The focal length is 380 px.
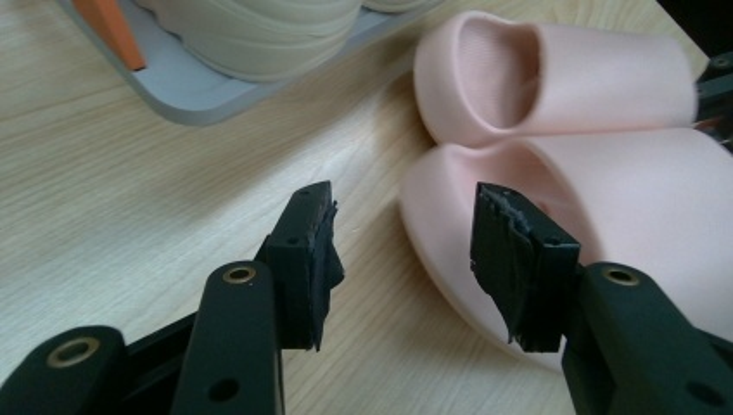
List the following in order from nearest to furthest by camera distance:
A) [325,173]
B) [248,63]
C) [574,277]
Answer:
[574,277], [248,63], [325,173]

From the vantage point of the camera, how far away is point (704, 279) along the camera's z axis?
5.08 inches

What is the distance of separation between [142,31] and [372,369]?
0.602ft

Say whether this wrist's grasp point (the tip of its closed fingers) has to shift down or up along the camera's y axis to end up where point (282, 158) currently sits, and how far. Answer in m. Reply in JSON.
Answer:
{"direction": "up", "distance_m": 0.026}

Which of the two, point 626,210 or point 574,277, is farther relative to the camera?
point 626,210

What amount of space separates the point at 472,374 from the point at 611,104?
0.150 m

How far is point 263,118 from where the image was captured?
0.188 meters

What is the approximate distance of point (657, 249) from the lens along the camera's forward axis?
0.132 metres

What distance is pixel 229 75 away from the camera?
174mm

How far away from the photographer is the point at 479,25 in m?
0.202

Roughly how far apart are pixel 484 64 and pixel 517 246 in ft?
0.520

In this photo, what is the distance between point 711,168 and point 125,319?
0.246 m

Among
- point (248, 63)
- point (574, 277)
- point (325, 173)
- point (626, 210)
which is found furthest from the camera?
point (325, 173)

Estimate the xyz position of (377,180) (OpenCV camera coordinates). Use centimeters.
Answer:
(0.6, -1.4, 20.0)

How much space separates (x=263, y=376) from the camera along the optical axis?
5.1 cm

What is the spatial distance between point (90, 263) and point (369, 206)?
0.119 m

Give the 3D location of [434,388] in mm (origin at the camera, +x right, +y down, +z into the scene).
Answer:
(31, 82, 171)

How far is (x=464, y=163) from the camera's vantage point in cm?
17.2

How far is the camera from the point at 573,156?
156 millimetres

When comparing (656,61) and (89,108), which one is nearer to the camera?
(89,108)

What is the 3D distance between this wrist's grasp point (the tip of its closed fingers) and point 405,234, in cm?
8.4

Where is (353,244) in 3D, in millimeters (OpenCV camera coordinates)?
(-6, 18, 181)

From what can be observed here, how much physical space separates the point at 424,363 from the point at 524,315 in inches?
4.21

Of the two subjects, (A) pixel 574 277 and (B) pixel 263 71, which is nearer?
(A) pixel 574 277

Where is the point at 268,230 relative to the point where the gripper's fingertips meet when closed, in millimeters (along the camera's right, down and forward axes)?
(-54, 8, 56)

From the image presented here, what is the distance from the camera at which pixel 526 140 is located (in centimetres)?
16.7

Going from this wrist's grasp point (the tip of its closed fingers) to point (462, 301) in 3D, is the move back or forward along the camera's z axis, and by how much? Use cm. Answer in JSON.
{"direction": "forward", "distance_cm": 3.8}
